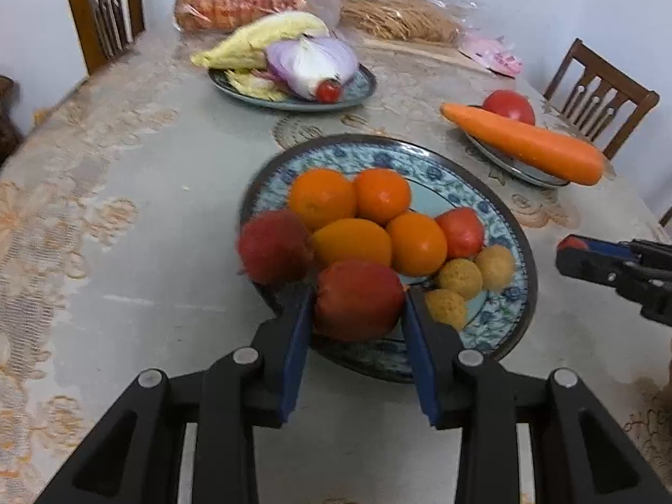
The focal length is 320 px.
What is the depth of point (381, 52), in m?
0.485
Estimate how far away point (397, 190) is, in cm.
17.5
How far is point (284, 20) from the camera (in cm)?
28.0
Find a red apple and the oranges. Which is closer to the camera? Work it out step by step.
Red apple: at (358, 298), depth ≈ 10.7 cm
Oranges: at (324, 197), depth ≈ 15.3 cm
Depths: 10.7 < 15.3
Closer to the camera: red apple
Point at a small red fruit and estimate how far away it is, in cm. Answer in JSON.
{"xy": [461, 231], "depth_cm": 16.7}
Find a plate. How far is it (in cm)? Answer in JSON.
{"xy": [518, 269], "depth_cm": 17.7}
